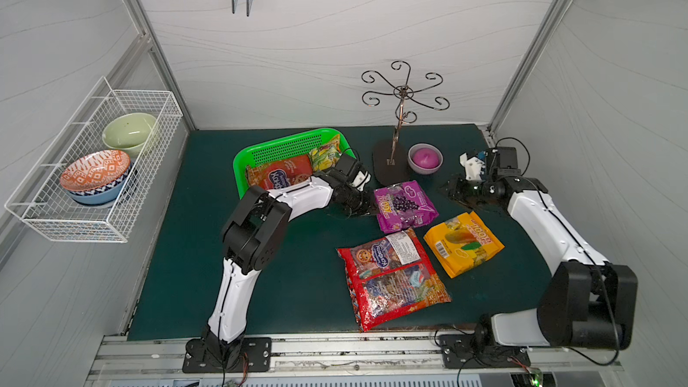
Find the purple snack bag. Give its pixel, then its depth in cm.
(403, 207), 95.8 cm
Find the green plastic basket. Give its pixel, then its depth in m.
(300, 145), 1.108 m
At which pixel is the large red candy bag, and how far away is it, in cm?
(389, 277), 82.7 cm
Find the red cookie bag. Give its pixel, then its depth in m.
(268, 175), 1.021 m
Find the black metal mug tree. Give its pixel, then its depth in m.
(391, 159), 1.099 m
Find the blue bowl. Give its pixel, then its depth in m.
(109, 192), 0.583 m
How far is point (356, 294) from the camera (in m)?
0.822
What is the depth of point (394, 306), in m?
0.801
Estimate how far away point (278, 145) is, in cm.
107.5
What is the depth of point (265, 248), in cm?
54.1
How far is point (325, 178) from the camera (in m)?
0.753
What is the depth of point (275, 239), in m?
0.539
